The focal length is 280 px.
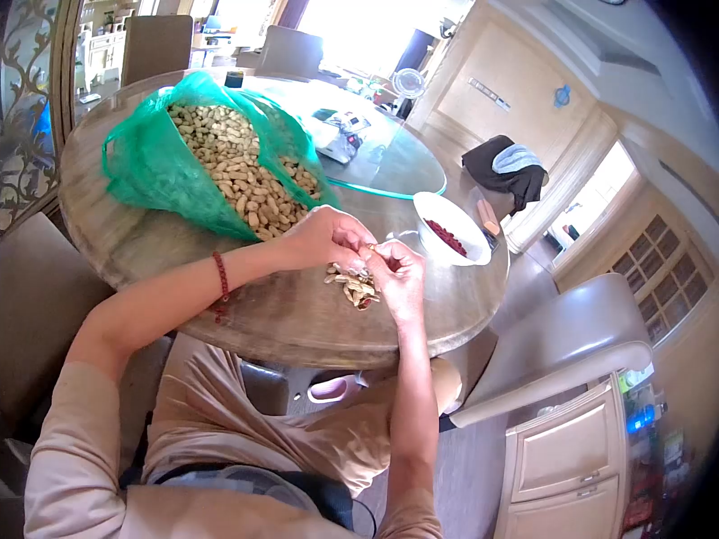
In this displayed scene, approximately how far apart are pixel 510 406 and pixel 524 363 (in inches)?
7.18

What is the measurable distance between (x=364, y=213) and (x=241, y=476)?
19.29 inches

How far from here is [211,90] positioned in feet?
1.170

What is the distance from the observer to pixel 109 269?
9.89 inches

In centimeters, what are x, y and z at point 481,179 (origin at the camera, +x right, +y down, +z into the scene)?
(63.8, -45.6, 127.3)

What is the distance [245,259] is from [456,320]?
0.366 meters

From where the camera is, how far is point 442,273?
1.747 ft

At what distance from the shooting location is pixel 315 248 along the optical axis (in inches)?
12.02

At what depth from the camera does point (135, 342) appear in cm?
22.2

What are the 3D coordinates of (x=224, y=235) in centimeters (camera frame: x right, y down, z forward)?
(-17.7, -4.7, 33.4)

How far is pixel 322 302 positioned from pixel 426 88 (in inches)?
100.08

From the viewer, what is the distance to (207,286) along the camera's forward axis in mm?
266

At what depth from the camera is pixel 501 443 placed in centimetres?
117.8

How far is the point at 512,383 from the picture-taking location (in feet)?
2.154

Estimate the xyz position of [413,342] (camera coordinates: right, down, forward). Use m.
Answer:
(0.071, 0.093, 0.341)

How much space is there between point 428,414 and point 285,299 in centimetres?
25.1

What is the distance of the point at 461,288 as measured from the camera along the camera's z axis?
1.760 feet

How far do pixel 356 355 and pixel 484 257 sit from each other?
0.355 m
